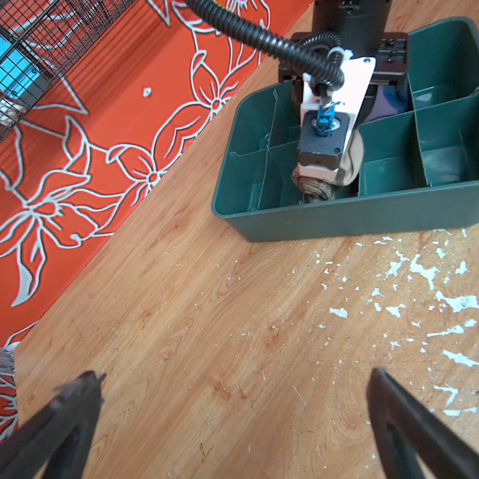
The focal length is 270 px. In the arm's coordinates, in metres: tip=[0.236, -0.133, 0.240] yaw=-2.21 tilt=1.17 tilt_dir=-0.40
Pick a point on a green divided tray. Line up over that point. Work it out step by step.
Green divided tray: at (445, 152)
Going straight down, the gripper lands at: (344, 421)
Error right in the image ≈ 0.183 m
Error up in the image ≈ 0.248 m
Image right, in the arm's axes = (cos(yaw), sin(yaw)) = (cos(-2.21), sin(-2.21)) = (-0.597, -0.803)
Image up, in the arm's axes = (-sin(yaw), cos(yaw)) = (0.803, -0.597)
Move = error right * image right + error up * image up = 0.183 * (-0.597, -0.803) + 0.248 * (0.803, -0.597) = (0.090, -0.295) m
Target = tip + move = (0.236, -0.133) + (0.090, -0.295) = (0.326, -0.428) m
Length of the move = sqrt(0.090^2 + (-0.295)^2) = 0.308 m
Lined up before the move (within 0.02 m)? 0.308 >= 0.02, so no
